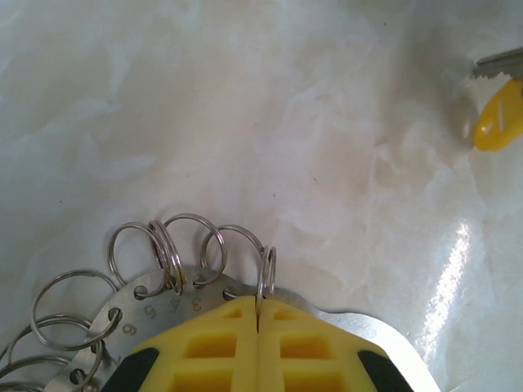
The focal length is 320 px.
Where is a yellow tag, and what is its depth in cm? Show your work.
Location: (500, 122)
Edge pixels: (498, 91), (498, 149)
Span in pixels = 149 - 91 = 58 px
Physical span ≈ 1.9 cm
Distance = focal length · physical span / span in pixels = 320 · 1.9 / 58 = 10.5 cm
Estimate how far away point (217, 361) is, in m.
0.060
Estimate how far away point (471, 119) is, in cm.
11.4
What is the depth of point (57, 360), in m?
0.095
